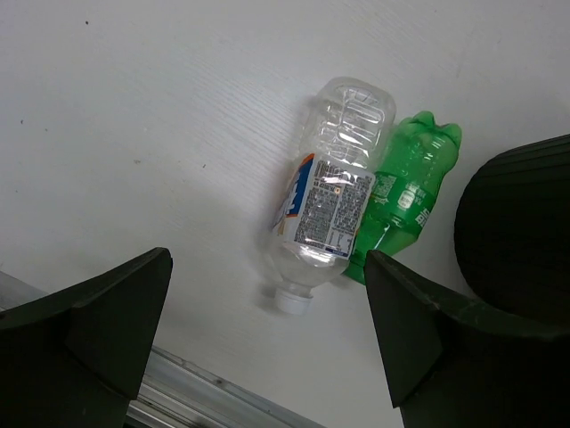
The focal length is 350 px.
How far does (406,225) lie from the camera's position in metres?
0.291

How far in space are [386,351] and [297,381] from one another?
0.809ft

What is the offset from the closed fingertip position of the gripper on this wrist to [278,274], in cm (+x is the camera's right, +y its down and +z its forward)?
(0.5, 3.7, 18.1)

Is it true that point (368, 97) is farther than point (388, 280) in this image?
Yes

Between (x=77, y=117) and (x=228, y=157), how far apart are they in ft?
0.424

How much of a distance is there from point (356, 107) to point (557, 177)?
0.160 metres

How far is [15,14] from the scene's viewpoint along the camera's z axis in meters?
0.277

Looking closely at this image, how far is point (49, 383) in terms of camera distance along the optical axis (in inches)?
2.90

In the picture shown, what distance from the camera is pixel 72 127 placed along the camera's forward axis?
0.289m

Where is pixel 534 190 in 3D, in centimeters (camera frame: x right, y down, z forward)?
(20.6, -2.2, 27.8)

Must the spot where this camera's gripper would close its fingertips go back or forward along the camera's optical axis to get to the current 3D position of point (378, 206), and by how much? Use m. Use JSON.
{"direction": "forward", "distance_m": 0.144}

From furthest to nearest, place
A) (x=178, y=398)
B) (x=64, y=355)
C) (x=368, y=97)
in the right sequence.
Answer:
(x=178, y=398), (x=368, y=97), (x=64, y=355)

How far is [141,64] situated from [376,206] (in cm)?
23.4

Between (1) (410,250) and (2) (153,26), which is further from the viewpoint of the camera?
(1) (410,250)

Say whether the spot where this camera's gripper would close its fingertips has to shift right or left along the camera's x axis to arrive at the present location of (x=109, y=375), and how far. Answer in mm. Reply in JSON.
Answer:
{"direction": "left", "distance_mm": 43}

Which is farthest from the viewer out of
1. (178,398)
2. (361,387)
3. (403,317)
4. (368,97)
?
(361,387)

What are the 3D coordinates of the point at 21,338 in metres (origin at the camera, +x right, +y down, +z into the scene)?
(-0.049, 0.023, 0.066)

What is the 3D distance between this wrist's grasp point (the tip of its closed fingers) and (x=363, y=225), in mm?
176

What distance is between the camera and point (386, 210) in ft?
0.953

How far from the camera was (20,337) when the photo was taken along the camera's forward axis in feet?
0.213

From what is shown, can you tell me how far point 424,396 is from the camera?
3.46 inches

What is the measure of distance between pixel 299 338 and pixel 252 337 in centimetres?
4.6

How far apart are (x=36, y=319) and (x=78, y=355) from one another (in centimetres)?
1.7

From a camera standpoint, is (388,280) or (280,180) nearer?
(388,280)

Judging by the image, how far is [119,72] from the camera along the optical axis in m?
0.294

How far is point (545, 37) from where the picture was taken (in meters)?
0.376

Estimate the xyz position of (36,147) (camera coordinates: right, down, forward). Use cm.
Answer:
(-19.8, -5.7, 28.4)
